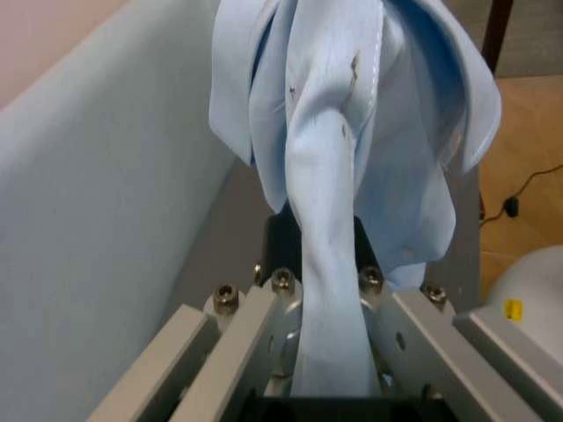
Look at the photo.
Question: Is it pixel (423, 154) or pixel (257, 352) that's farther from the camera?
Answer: pixel (423, 154)

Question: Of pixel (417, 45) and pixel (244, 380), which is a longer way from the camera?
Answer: pixel (417, 45)

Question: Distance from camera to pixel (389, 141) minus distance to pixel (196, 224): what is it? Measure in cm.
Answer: about -58.4 cm

